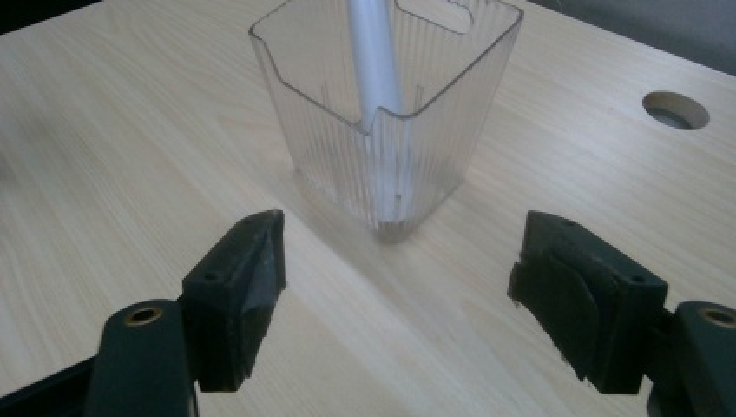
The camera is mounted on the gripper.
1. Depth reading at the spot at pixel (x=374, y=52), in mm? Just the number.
207
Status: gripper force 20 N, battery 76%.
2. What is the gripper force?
20 N
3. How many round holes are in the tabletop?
One
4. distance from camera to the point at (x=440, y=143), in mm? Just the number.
184
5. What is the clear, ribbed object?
A plastic container
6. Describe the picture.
A clear ribbed plastic container holding a white stick-like object stands on a light wood-grain table, with two dark gripper fingers in front of it.
